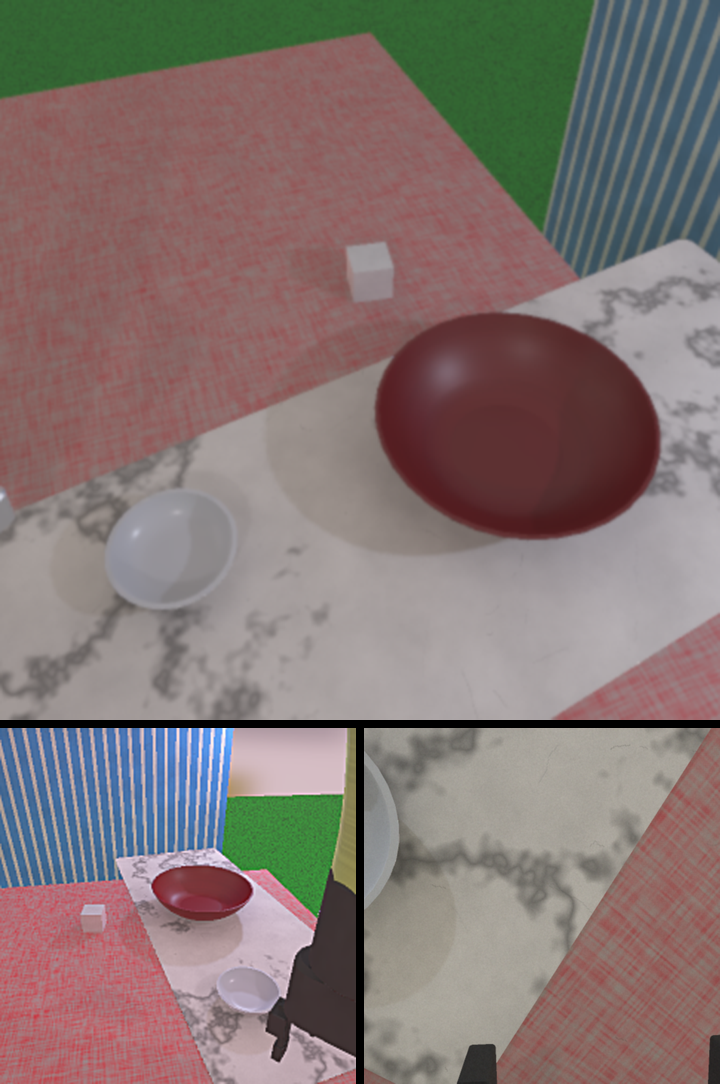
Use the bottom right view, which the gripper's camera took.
Q: Camera distance of the surface at column 460, row 818? Measure in cm. Use a full sentence.
A: As far as I can tell, the surface at column 460, row 818 is 14.6 centimeters from the camera.
Q: Work out how far the surface at column 454, row 1009 is from the camera's viewpoint. Measure in cm. Use a full sentence.
A: The surface at column 454, row 1009 appears at a camera distance of 15.6 centimeters.
Q: camera to the surface at column 710, row 772 distance pls
Measure in cm. Use a full sentence.
A: The z-distance from the camera to the surface at column 710, row 772 is 15.3 centimeters.
Q: Compute the depth of the surface at column 597, row 750 in camera coordinates. Measure in cm. Use a full sentence.
A: In this image, the depth of the surface at column 597, row 750 is roughly 14.7 centimeters.
Q: For the log: distance between the surface at column 454, row 1009 and the surface at column 597, row 750? Measure in cm. Use a full sentence.
A: The segment joining the surface at column 454, row 1009 and the surface at column 597, row 750 has a length of 13.9 centimeters.
